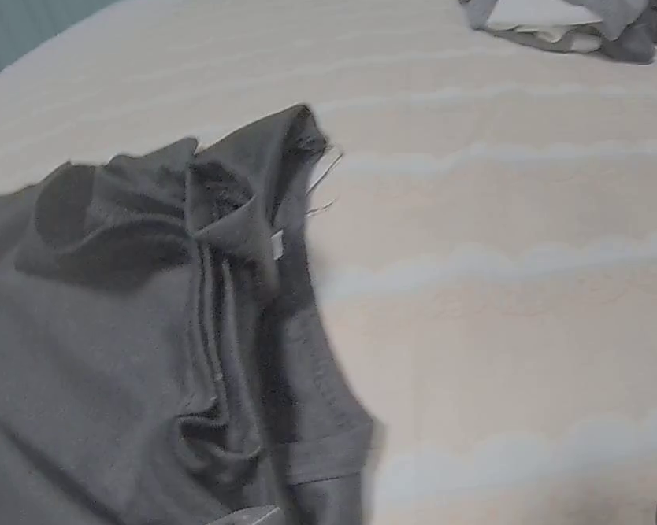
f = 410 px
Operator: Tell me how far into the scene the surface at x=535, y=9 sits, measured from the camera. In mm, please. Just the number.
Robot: 279
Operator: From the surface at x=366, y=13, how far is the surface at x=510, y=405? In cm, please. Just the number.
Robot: 45.1
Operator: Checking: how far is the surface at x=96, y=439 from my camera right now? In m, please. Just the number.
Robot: 0.120
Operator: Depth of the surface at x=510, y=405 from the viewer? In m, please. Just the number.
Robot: 0.109
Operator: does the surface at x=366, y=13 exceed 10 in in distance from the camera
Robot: yep
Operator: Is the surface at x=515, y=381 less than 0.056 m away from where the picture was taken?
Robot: nope
